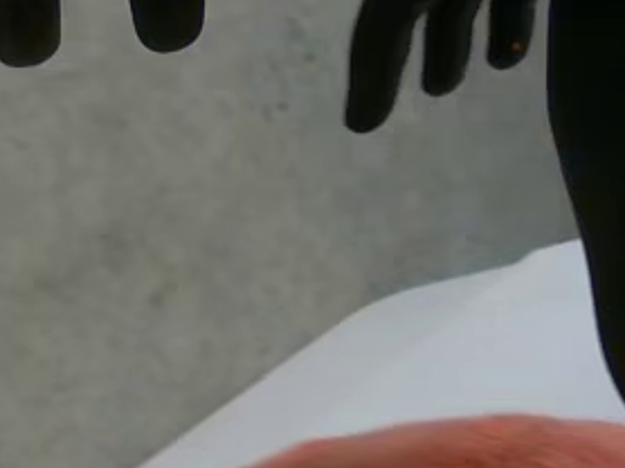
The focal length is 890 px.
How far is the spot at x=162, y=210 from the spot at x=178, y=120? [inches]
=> Looks like 3.4 inches.
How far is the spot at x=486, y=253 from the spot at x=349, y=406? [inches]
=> Looks like 20.5 inches.
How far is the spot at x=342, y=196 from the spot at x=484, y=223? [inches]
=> Looks like 9.3 inches.
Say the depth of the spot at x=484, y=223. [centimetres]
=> Around 107.1 centimetres.
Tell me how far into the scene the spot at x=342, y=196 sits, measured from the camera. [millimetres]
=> The spot at x=342, y=196 sits about 908 millimetres away.
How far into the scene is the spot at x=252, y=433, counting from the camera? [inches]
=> 24.1 inches from the camera.
